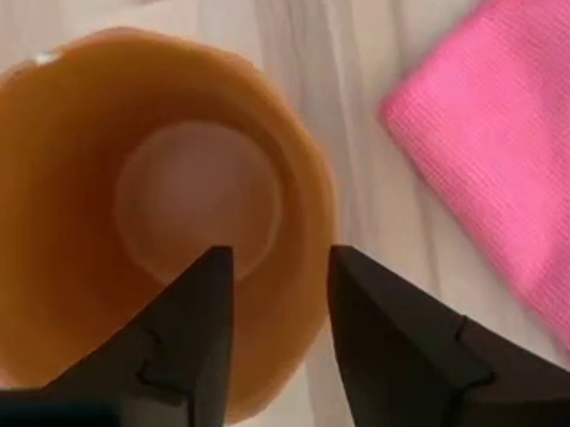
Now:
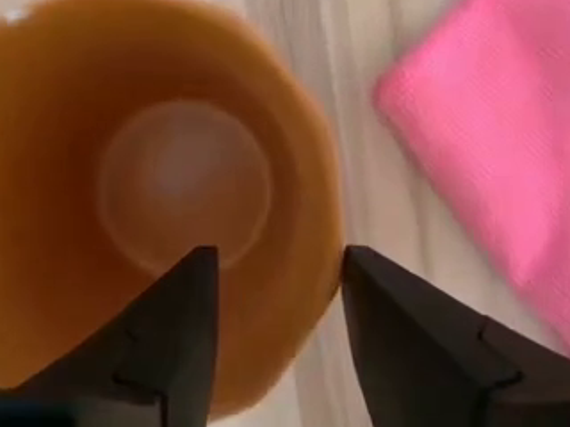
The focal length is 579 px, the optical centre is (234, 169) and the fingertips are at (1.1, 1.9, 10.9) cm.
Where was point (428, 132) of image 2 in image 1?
[433, 149]
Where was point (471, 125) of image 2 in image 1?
[474, 142]
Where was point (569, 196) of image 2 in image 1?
[569, 209]
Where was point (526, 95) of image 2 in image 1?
[525, 113]
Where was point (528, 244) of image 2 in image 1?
[531, 255]
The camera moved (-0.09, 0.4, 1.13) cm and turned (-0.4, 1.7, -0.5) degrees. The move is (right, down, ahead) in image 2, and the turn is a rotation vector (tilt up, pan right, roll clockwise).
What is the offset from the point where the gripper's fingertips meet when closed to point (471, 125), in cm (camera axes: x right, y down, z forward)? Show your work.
Match in image 1: (474, 142)
Lens distortion: small
Corrected for the turn = (474, 142) rotated by (0.4, -1.7, 0.5) degrees = (454, 140)
Parallax in x = 454 - 471 = -17 px
Pixels from centre = 454 - 234 = 220 px
Depth = (focal length * move right - pixels from centre * move ahead) / parallax = (579 * (-0.09) - 220 * 1.13) / (-17) = (-52.11 - 248.6) / (-17) = -300.71 / (-17) = 17.7 cm
Right of the camera = (x - centre x) * depth / focal length = (471 - 234) * 17.7 / 579 = 7.2 cm
Down from the camera = (y - centre y) * depth / focal length = (125 - 169) * 17.7 / 579 = -1.3 cm
From the fingertips = (right, down, depth) - fingertips = (7.2, -1.3, 17.7) - (1.1, 1.9, 10.9) = (6.1, -3.2, 6.8) cm
If I closed now, would that point be between the fingertips? no
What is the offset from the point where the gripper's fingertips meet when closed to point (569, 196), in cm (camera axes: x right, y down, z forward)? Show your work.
Match in image 1: (569, 209)
Lens distortion: small
Corrected for the turn = (569, 209) rotated by (0.4, -1.7, 0.5) degrees = (546, 207)
Parallax in x = 546 - 569 = -23 px
Pixels from centre = 546 - 234 = 312 px
Depth = (focal length * move right - pixels from centre * move ahead) / parallax = (579 * (-0.09) - 312 * 1.13) / (-23) = (-52.11 - 352.56) / (-23) = -404.67 / (-23) = 17.6 cm
Right of the camera = (x - centre x) * depth / focal length = (569 - 234) * 17.6 / 579 = 10.2 cm
Down from the camera = (y - centre y) * depth / focal length = (196 - 169) * 17.6 / 579 = 0.8 cm
From the fingertips = (right, down, depth) - fingertips = (10.2, 0.8, 17.6) - (1.1, 1.9, 10.9) = (9.1, -1.1, 6.7) cm
If I closed now, would that point be between the fingertips? no
